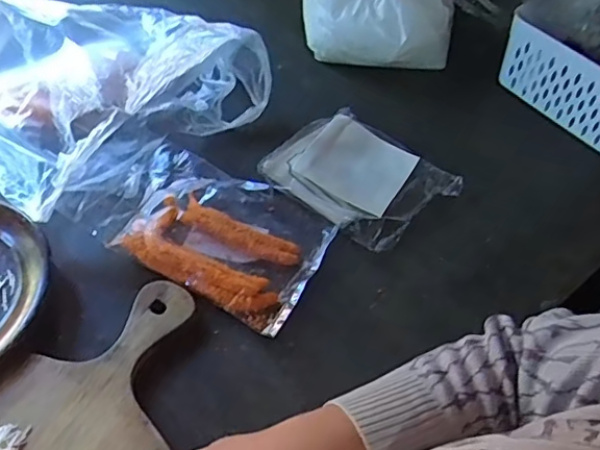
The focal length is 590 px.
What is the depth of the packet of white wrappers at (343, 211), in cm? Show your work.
Edge pixels: (257, 167), (462, 185)
Physical size ≈ 20.8 cm
Apparent size = √((462 − 257)² + (185 − 167)²) = 206 px
Depth = focal length × physical size ÷ apparent size = 590 × 20.8 ÷ 206 = 59.6 cm
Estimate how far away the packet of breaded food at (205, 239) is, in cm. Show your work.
Edge pixels: (89, 158), (308, 281)
Physical size ≈ 23.4 cm
Apparent size = √((308 − 89)² + (281 − 158)²) = 251 px
Depth = focal length × physical size ÷ apparent size = 590 × 23.4 ÷ 251 = 55.0 cm
